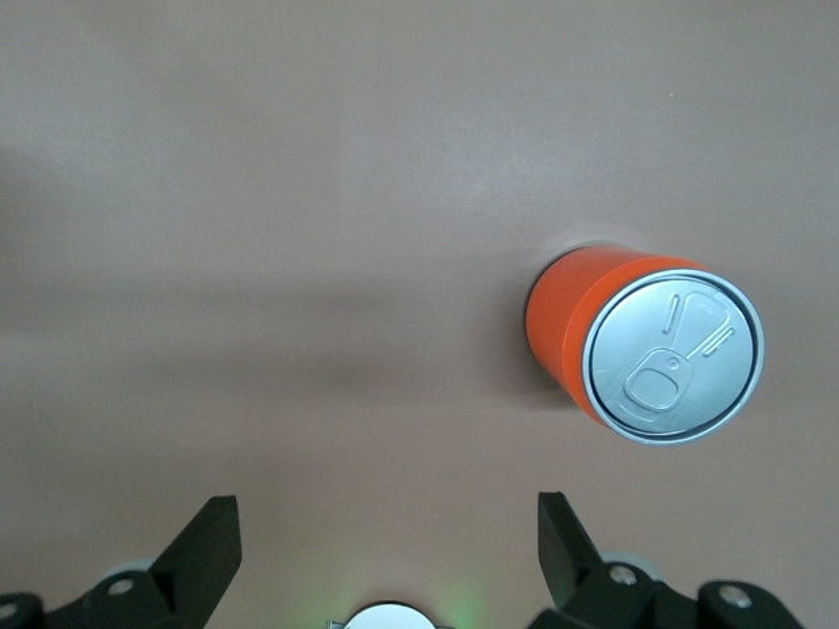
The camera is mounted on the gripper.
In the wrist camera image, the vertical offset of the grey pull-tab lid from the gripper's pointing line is 0.3 centimetres up.
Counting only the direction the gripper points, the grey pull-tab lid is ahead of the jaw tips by 28.2 centimetres.
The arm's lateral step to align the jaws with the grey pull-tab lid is 23.6 centimetres right.
